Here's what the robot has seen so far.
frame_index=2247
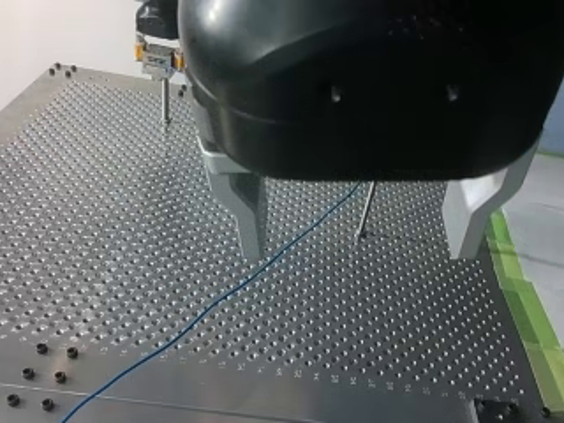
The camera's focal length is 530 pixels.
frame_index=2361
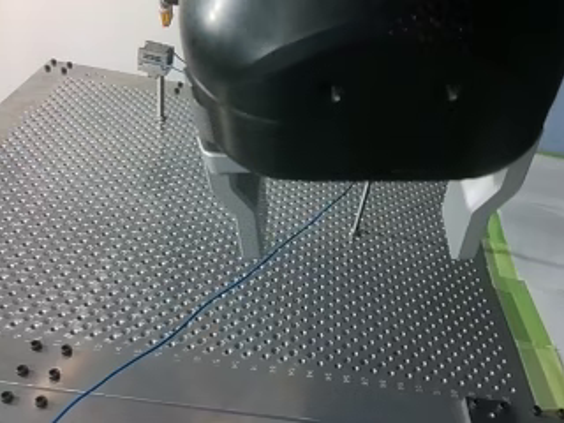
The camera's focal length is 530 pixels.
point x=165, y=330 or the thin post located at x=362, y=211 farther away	thin post located at x=362, y=211
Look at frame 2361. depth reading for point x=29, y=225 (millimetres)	692
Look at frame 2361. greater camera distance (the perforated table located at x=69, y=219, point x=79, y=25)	point x=79, y=25
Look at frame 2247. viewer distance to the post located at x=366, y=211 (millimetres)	748
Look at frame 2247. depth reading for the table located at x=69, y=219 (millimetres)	714
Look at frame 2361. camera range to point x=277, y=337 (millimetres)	599
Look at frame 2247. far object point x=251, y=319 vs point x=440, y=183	point x=440, y=183
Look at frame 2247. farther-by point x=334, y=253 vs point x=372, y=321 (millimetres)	97
